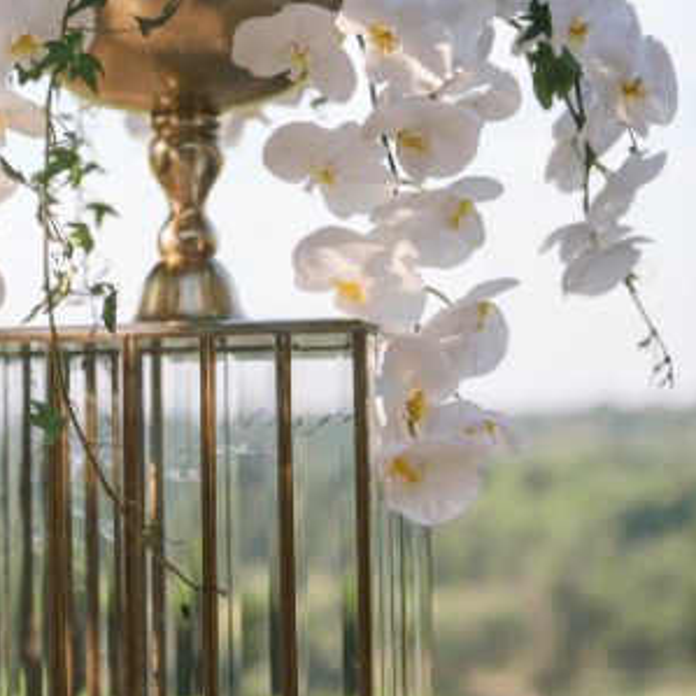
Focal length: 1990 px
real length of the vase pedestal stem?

About 0.15 metres

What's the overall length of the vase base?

About 0.07 metres

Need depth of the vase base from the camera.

About 1.34 metres

